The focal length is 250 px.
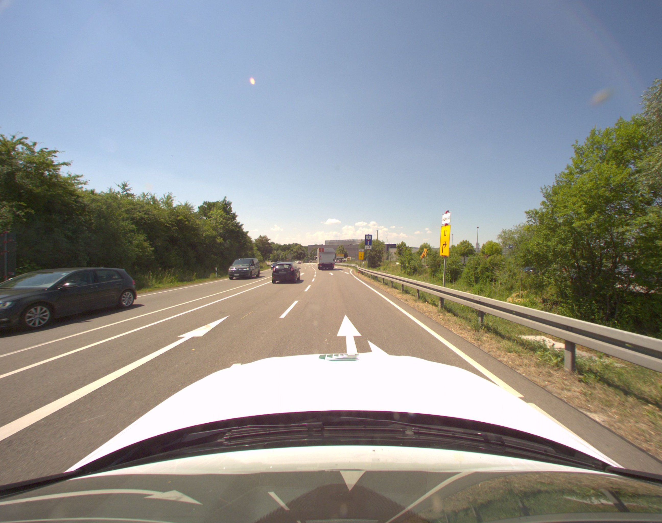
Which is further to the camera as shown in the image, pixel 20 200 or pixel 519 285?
pixel 519 285

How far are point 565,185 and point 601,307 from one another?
7439mm

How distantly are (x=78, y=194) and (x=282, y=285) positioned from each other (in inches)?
522

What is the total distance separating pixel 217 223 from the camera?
3411 centimetres

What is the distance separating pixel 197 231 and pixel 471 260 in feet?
98.5

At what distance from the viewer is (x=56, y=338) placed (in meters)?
5.19

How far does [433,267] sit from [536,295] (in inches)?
612

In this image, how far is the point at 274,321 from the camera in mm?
6356

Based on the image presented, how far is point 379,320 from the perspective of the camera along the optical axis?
620 centimetres

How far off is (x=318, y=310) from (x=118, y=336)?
4.71 meters

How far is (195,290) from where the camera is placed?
1407cm

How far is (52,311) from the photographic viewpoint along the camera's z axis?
6.38 m

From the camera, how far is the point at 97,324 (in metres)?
6.36

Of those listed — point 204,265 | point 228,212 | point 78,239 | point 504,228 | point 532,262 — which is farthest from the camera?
point 504,228

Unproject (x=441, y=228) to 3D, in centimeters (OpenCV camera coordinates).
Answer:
(324, -96, 761)

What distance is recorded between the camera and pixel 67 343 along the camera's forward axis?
4866 mm

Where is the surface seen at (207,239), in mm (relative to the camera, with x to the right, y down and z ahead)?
(-15161, -2354, 29169)

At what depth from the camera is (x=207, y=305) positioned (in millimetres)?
8827

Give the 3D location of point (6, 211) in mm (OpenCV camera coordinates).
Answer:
(-13890, -2024, 10461)

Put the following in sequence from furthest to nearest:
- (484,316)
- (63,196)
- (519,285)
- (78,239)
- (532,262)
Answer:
(519,285) → (532,262) → (78,239) → (63,196) → (484,316)

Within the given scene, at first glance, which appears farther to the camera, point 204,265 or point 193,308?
point 204,265

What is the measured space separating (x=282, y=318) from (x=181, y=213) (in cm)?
2313

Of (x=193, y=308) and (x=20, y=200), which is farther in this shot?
(x=20, y=200)
